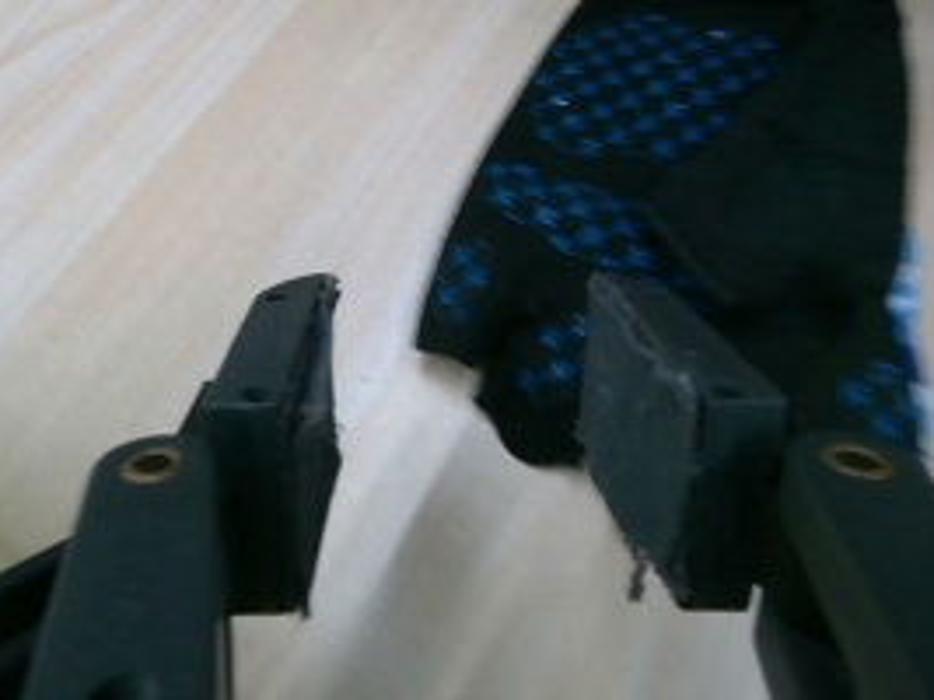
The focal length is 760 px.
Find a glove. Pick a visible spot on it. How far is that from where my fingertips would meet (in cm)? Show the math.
Where the fingertips would meet: pixel (467, 330), depth ≈ 11.4 cm
Glove: pixel (694, 166), depth ≈ 14.7 cm
Ahead = object depth - fingertip depth = 14.7 - 11.4 = 3.3 cm
Right of the fingertips ≈ 4.7 cm
Down from the fingertips ≈ -3.0 cm
Total distance = √(ahead² + right² + down²) = √(3.3² + 4.7² + (-3.0)²) = 6.5 cm
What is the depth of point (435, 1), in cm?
20.2
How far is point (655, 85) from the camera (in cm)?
16.2
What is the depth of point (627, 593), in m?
0.126
